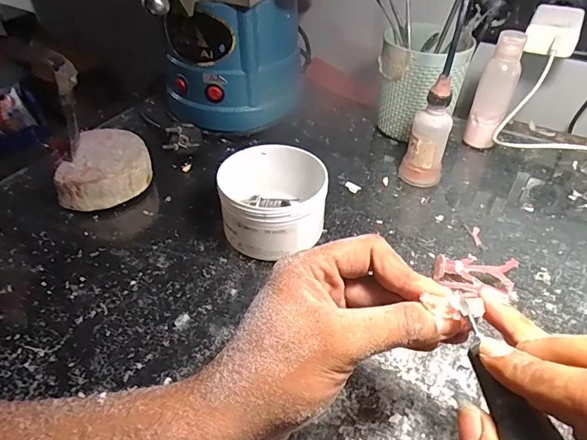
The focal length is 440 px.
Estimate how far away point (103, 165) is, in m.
0.414
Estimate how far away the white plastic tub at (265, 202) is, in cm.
39.5
